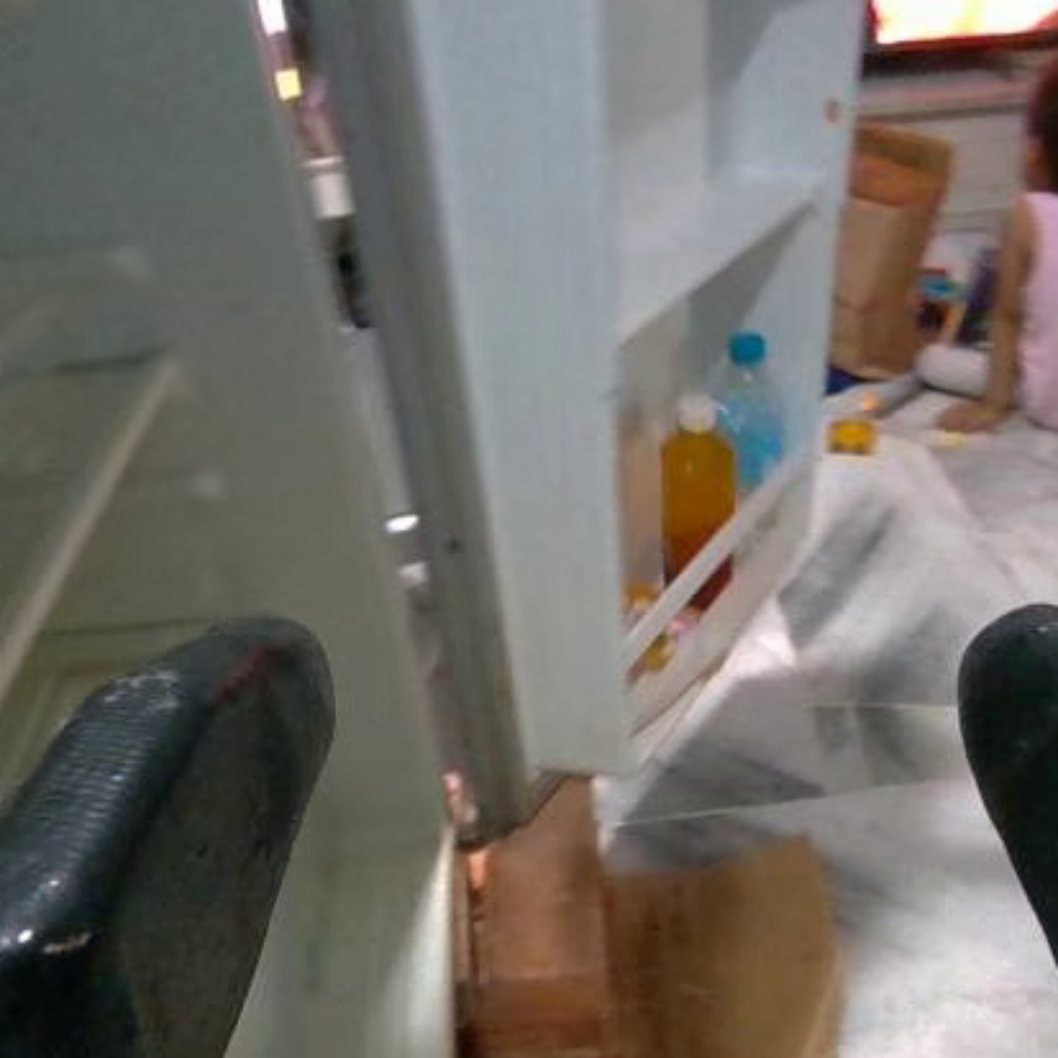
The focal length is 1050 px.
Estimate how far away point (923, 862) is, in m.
0.99
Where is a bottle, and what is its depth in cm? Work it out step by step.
Pixel: (749, 408)
Endpoints: (731, 337), (766, 474)
Size in pixels = √((766 - 731)² + (474 - 337)²) = 141 px
Actual size ≈ 12.1 cm
Distance = focal length × actual size / size in pixels = 1050 × 12.1 / 141 = 90.1 cm
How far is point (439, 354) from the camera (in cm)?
56.5
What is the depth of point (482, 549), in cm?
64.4
